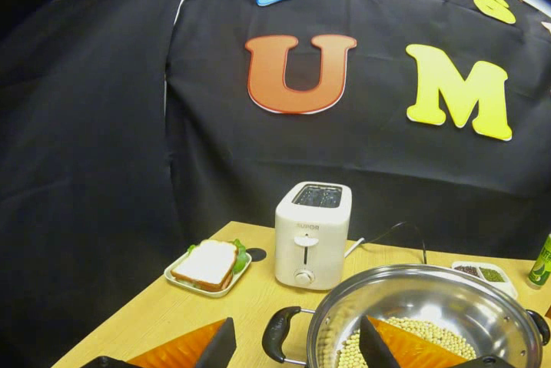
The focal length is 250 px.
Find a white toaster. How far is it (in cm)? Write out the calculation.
Pixel: (315, 205)
Edge pixels: (275, 230), (347, 239)
Apparent span = √((347 − 275)² + (239 − 230)²) = 73 px
Physical span ≈ 11.2 cm
Depth = focal length × physical span / apparent span = 250 × 11.2 / 73 = 38.4 cm
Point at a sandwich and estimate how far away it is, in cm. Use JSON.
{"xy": [205, 269], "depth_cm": 37.7}
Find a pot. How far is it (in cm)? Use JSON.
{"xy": [427, 292], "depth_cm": 28.7}
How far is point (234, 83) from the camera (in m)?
0.571
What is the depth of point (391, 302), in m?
0.287
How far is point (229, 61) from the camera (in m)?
0.544
